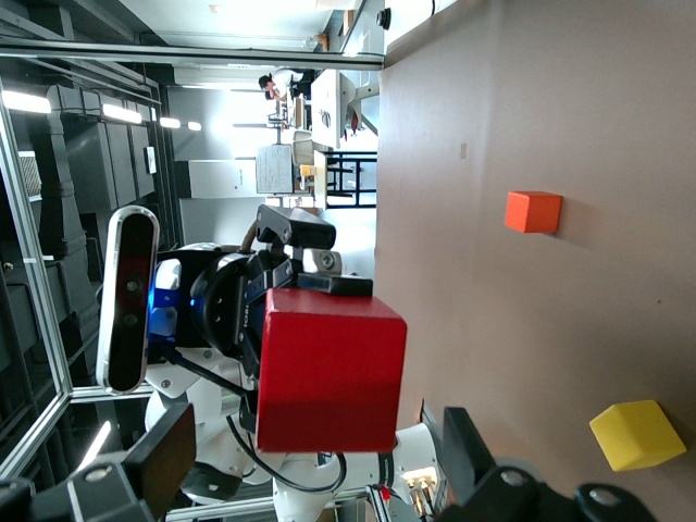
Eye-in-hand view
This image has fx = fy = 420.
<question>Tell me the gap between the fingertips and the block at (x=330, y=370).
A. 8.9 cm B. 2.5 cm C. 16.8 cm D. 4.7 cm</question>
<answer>D</answer>
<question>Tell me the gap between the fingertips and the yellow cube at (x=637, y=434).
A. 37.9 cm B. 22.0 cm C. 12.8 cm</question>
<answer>A</answer>
